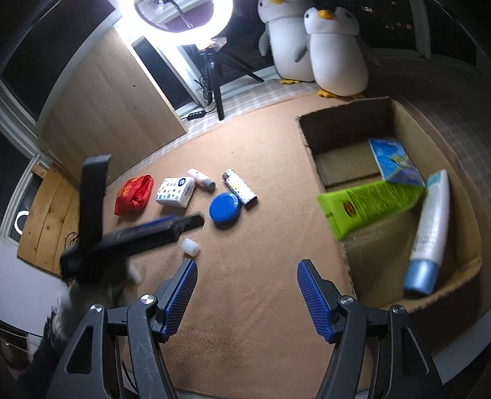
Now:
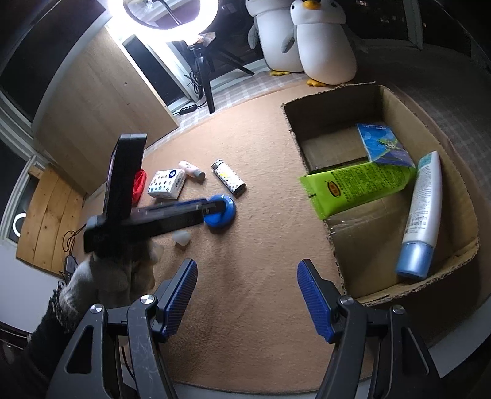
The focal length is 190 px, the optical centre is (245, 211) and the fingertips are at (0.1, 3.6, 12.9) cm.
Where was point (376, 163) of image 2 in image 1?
[389, 181]
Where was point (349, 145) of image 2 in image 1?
[360, 161]
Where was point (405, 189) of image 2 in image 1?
[415, 207]
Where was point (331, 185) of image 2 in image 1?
[347, 205]
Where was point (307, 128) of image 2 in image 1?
[320, 141]
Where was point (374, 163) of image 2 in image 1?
[387, 182]
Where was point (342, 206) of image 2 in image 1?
[357, 226]
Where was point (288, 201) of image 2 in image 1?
[300, 216]
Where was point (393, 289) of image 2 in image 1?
[399, 303]
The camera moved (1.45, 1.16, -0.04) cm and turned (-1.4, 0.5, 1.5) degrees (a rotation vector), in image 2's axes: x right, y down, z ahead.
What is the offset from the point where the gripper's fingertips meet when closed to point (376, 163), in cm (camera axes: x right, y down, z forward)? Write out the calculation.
Match in image 1: (389, 181)
Lens distortion: too large to triangulate
Estimated depth ≈ 16.9 cm
Right of the camera ≈ 14.6 cm
Down from the camera ≈ -5.4 cm
Offset = (right, down, depth) − fingertips = (14.6, -5.4, 16.9) − (0.1, 3.6, 12.9) = (14.5, -9.0, 4.0) cm
Between the fingers? no
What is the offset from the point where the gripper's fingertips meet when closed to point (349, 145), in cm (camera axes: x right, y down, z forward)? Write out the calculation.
Match in image 1: (360, 161)
Lens distortion: too large to triangulate
Estimated depth ≈ 23.2 cm
Right of the camera ≈ 14.8 cm
Down from the camera ≈ -9.4 cm
Offset = (right, down, depth) − fingertips = (14.8, -9.4, 23.2) − (0.1, 3.6, 12.9) = (14.7, -13.0, 10.3) cm
Between the fingers? no
